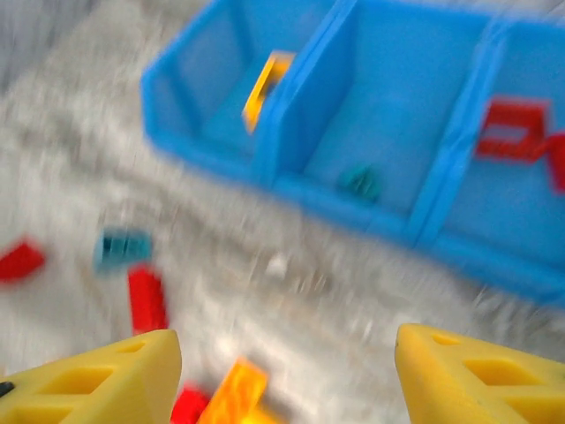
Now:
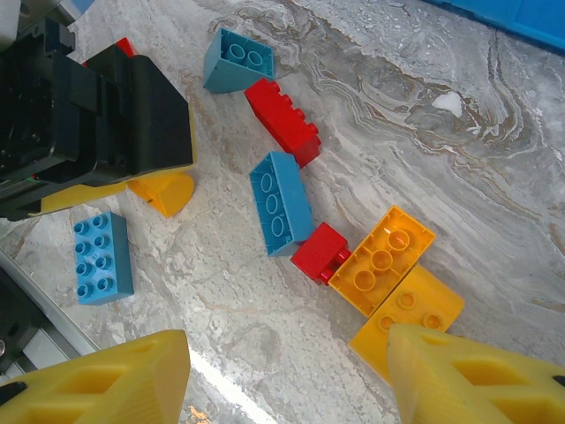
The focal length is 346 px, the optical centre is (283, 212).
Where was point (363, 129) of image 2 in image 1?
[220, 292]
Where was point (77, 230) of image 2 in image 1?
out of view
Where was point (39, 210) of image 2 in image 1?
out of view
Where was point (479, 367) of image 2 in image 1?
on the gripper
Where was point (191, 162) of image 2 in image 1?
hidden
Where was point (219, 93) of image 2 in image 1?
[108, 273]
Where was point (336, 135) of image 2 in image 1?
[199, 300]
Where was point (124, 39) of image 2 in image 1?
[24, 239]
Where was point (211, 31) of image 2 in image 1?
[101, 219]
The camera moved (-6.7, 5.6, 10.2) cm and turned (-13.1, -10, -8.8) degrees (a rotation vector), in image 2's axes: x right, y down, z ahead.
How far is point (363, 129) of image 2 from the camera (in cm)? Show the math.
In image 1: (220, 292)
Lens distortion: small
With the camera's turn undone = (220, 292) rotated by (13.1, 10, 8.8) degrees = (277, 205)
Shift in x = 277 - 363 = -86 px
Pixels from centre = 277 - 283 = -6 px
Depth = (focal length * move right - pixels from centre * move ahead) / shift = (346 * (-6.7) - (-6) * 10.2) / (-86) = (-2318.2 - (-61.2)) / (-86) = -2257 / (-86) = 26.2 cm
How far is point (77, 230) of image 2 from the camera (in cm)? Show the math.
In image 1: out of view, so can't triangulate
Estimated depth: about 25.9 cm
